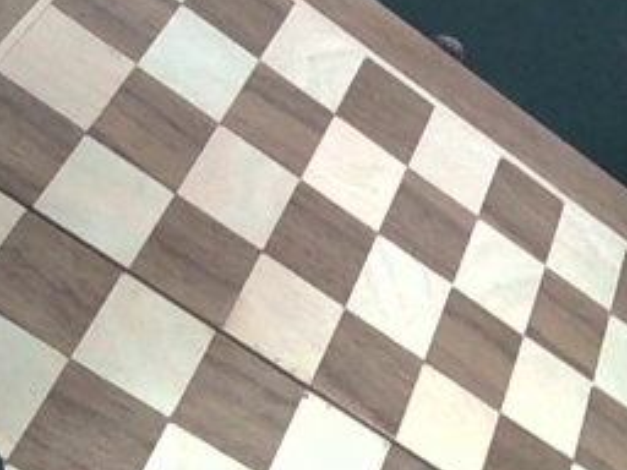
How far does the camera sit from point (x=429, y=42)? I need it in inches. ~13.8 inches.
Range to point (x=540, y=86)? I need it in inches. ~15.9 inches.
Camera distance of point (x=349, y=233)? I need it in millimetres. ~302 millimetres.
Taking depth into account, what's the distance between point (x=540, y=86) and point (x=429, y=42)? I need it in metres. ~0.076 metres.
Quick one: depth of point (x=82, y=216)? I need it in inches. ~10.4 inches.
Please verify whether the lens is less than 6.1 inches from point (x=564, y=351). No.
